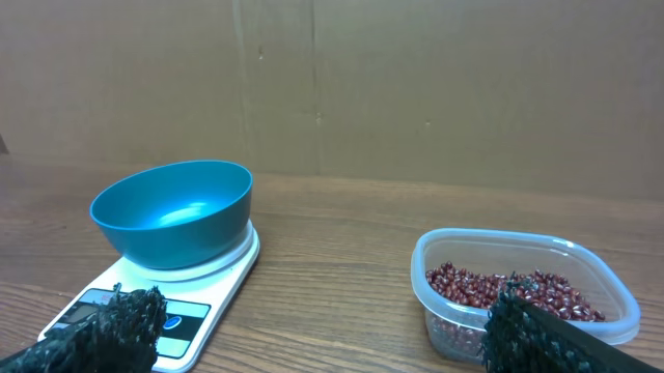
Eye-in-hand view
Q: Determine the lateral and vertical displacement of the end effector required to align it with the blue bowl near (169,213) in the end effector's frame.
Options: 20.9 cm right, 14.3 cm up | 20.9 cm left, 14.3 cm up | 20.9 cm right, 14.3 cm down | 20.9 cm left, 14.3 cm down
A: 20.9 cm left, 14.3 cm down
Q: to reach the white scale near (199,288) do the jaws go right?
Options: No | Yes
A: No
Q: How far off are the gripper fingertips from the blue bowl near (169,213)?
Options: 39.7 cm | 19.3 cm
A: 39.7 cm
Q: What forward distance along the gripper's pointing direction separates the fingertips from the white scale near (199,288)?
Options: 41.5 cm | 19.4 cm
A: 19.4 cm
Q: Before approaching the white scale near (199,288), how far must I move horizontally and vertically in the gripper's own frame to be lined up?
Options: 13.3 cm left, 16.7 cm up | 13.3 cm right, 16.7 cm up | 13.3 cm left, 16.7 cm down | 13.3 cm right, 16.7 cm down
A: 13.3 cm left, 16.7 cm down
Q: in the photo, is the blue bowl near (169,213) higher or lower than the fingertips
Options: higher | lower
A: higher
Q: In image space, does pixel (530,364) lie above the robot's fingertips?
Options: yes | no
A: no
